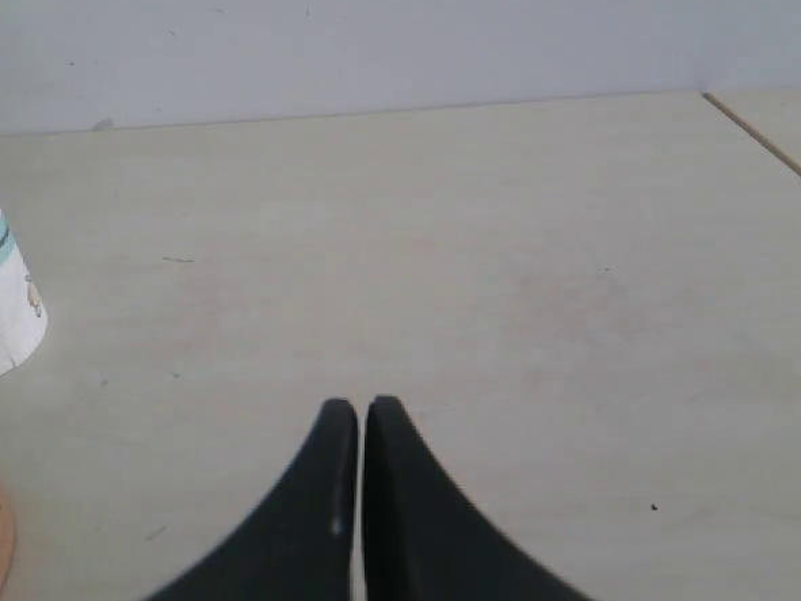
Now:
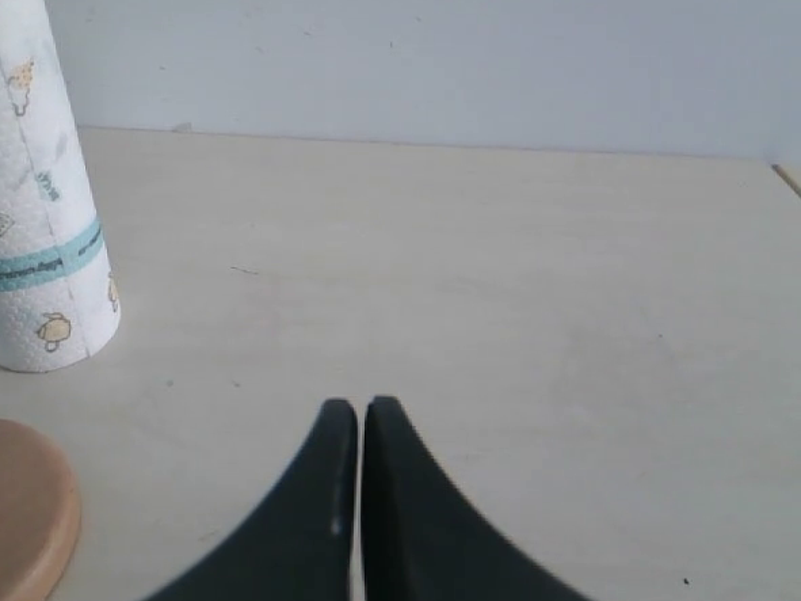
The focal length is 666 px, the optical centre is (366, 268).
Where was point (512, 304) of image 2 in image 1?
[457, 259]
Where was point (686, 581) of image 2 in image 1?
[654, 507]
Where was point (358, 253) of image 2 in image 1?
[296, 228]
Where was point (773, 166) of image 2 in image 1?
[704, 95]
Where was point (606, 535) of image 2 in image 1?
[569, 472]
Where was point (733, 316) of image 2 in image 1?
[677, 243]
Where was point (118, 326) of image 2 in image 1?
[45, 332]
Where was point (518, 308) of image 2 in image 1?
[463, 262]
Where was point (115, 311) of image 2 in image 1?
[40, 316]
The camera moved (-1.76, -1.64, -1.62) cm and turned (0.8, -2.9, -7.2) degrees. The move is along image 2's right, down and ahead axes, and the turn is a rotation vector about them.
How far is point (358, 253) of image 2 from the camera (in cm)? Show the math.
Match in image 1: (296, 228)
Lens distortion: small
Corrected for the turn = (296, 228) rotated by (-0.8, 2.9, 7.2) degrees = (335, 231)
Disparity in x = 335 − 358 = -23 px
Pixels from centre = 335 − 366 = -31 px
Depth = (focal length × move right − pixels from centre × move ahead) / disparity = (666 × (-1.76) − (-31) × (-1.62)) / (-23) = (-1172.16 − 50.22) / (-23) = -1222.38 / (-23) = 53.1 cm
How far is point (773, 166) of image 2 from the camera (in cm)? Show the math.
Match in image 1: (704, 95)
Lens distortion: small
Corrected for the turn = (704, 95) rotated by (-0.8, 2.9, 7.2) degrees = (766, 147)
Disparity in y = 147 − 166 = -19 px
Pixels from centre = 147 − 268 = -121 px
Depth = (focal length × move down − pixels from centre × move ahead) / disparity = (666 × (-1.64) − (-121) × (-1.62)) / (-19) = (-1092.24 − 196.02) / (-19) = -1288.26 / (-19) = 67.8 cm
